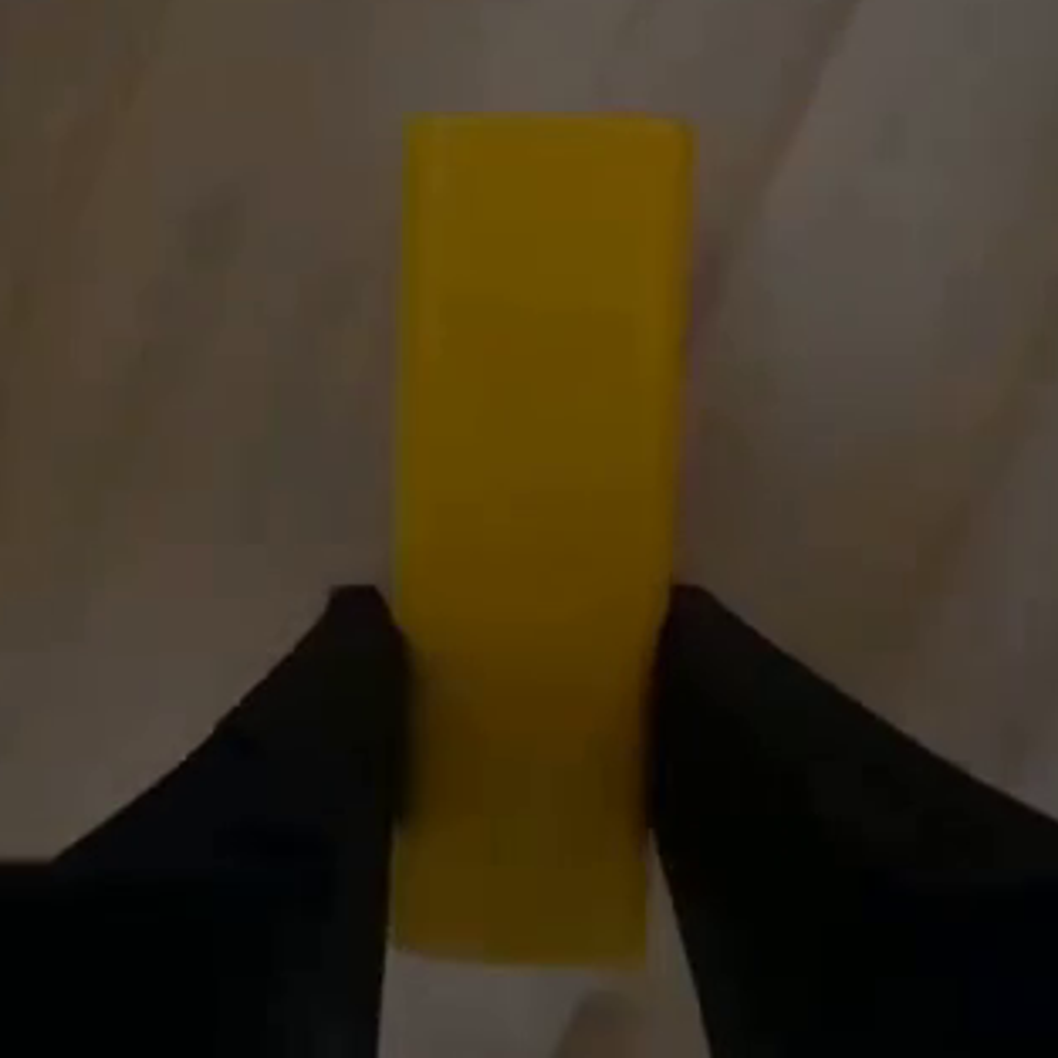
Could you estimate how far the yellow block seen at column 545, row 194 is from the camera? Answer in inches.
3.5
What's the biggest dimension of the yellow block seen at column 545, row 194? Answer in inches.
2.8
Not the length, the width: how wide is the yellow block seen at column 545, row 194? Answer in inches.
0.9
